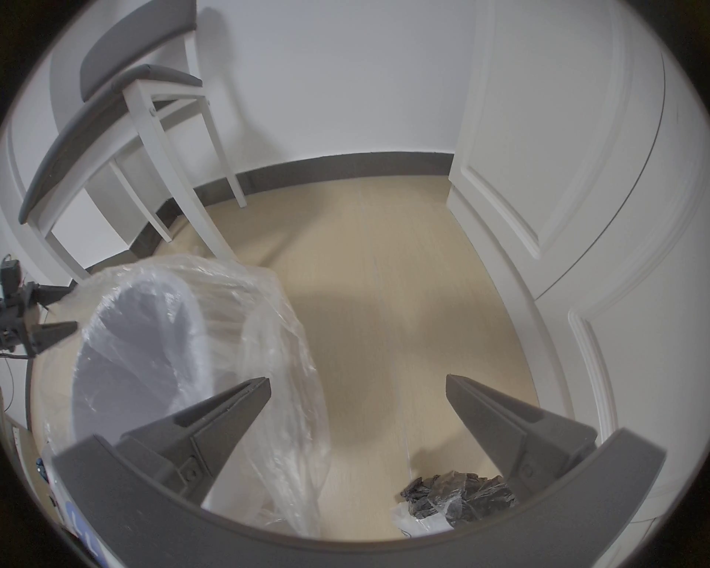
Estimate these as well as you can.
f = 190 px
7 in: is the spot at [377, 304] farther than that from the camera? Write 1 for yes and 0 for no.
1
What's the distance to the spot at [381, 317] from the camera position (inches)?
13.7 in.
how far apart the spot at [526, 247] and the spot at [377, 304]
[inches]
11.4 in.
